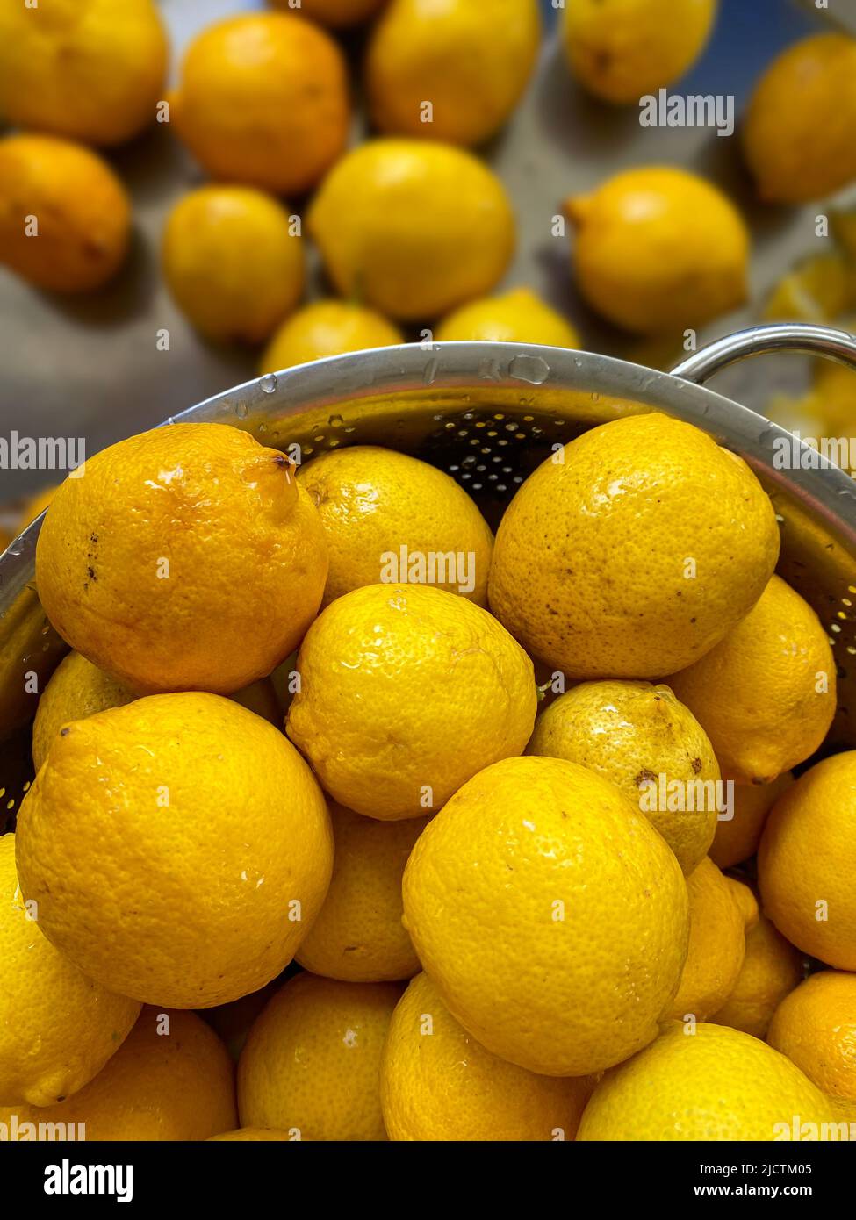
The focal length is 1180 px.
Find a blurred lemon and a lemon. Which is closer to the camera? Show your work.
Blurred lemon: pixel (412, 227), depth ≈ 50.7 cm
Lemon: pixel (175, 848), depth ≈ 24.8 cm
Comparison: 24.8 < 50.7
Closer: lemon
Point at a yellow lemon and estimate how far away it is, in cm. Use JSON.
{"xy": [550, 916], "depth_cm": 24.7}
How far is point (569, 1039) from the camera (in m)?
0.250
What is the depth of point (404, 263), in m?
0.517
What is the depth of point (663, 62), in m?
0.552
